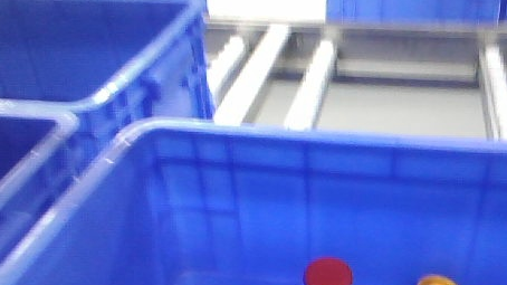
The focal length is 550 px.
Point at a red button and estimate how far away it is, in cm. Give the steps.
Position in the image: (328, 275)
Edge pixels: (304, 277), (353, 277)
Span in the image = 353 - 304 = 49 px
Actual span: about 3.6 cm
Depth = focal length * actual span / span in the image = 550 * 3.6 / 49 = 40.4 cm
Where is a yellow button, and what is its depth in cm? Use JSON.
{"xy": [438, 284], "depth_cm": 43.8}
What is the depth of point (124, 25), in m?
0.729
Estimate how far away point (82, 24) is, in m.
0.749
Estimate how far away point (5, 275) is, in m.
0.286
